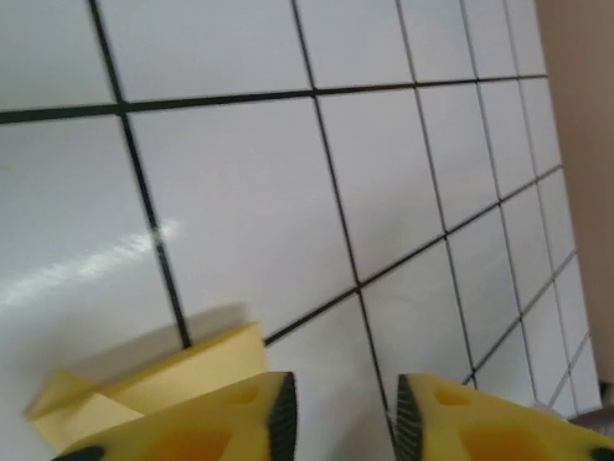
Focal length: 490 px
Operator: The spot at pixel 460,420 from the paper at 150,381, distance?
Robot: 121 mm
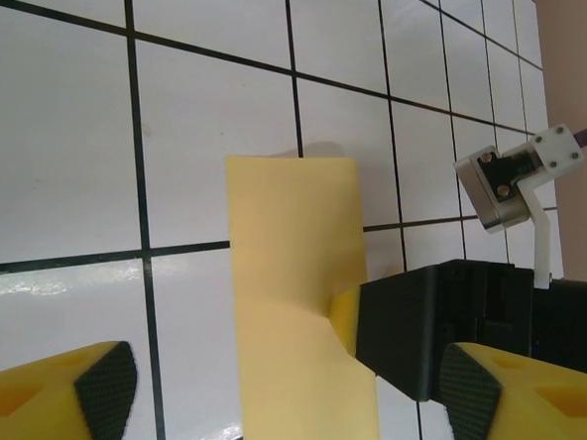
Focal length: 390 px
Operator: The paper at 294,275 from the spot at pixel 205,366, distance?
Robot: 71 mm
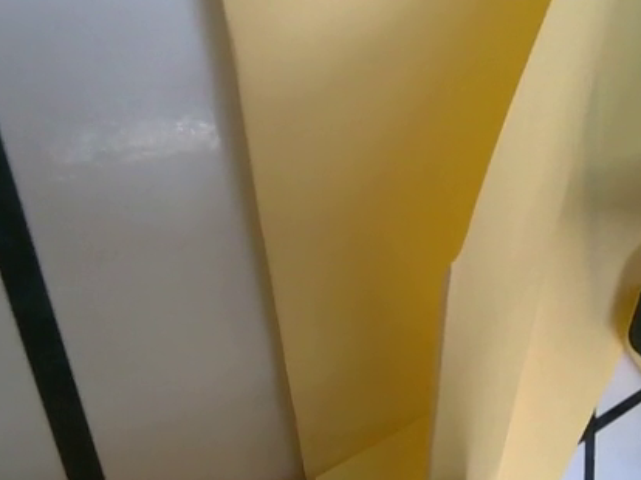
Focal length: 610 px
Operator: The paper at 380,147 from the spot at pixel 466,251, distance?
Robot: 23 mm
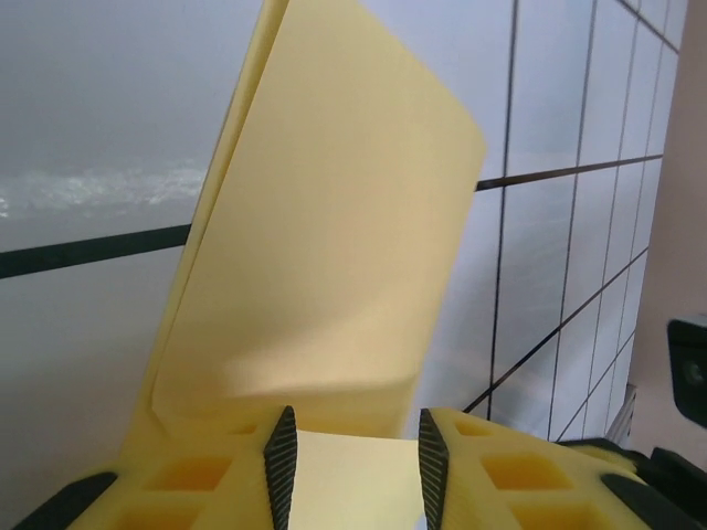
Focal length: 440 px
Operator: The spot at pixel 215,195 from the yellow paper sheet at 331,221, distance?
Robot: 34 mm
